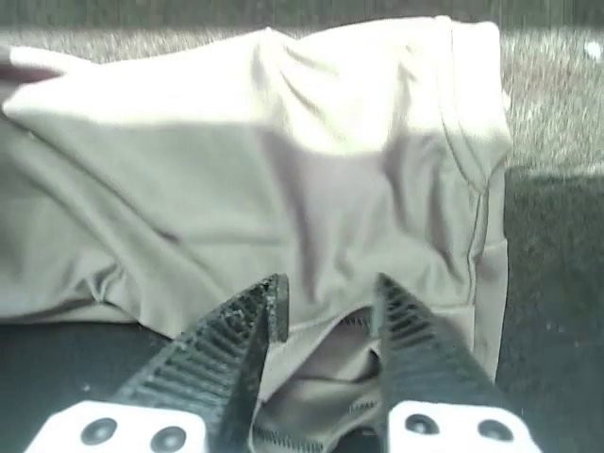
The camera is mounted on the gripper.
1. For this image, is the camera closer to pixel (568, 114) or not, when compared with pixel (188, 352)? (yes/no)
no
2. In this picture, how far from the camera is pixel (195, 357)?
Somewhere near 89 mm.
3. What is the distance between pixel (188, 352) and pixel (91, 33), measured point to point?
Just about 208 mm.
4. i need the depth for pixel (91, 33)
Around 230 mm.
